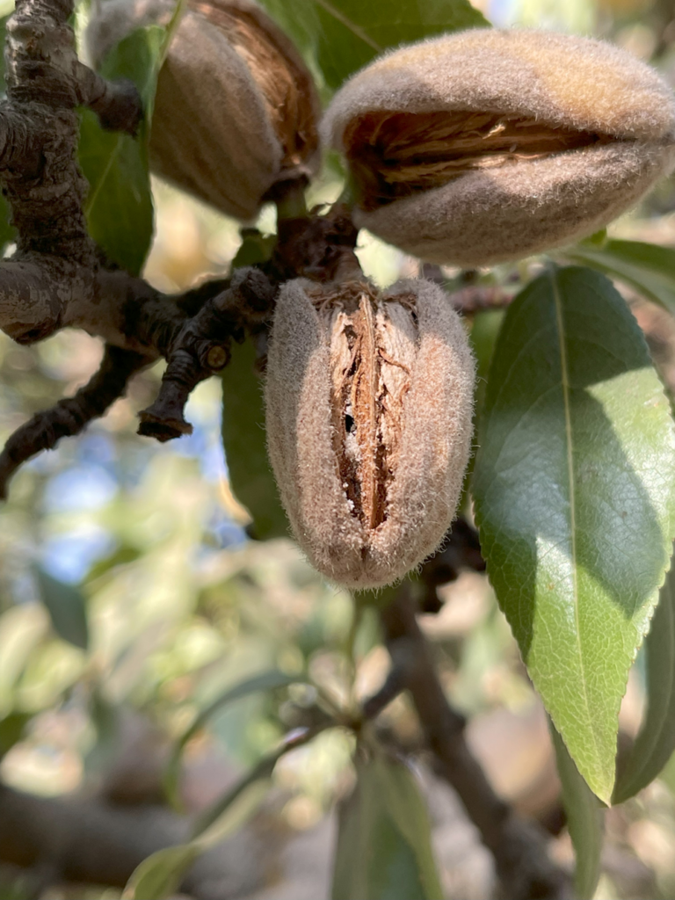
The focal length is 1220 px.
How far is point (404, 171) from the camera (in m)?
0.138
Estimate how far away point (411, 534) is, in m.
0.121
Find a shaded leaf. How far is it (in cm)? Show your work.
Pixel: (122, 156)
Edge pixels: (113, 261), (135, 31)
Apparent size = sqrt((135 - 113)^2 + (261 - 31)^2) = 231 px
Actual size: about 2.8 cm
Distance = focal length * actual size / apparent size = 1220 * 2.8 / 231 = 14.8 cm
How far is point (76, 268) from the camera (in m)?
0.133
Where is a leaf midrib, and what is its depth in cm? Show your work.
Pixel: (572, 498)
Edge pixels: (555, 275), (598, 761)
Apparent size = sqrt((598 - 555)^2 + (761 - 275)^2) = 488 px
Actual size: about 5.9 cm
Distance = focal length * actual size / apparent size = 1220 * 5.9 / 488 = 14.8 cm
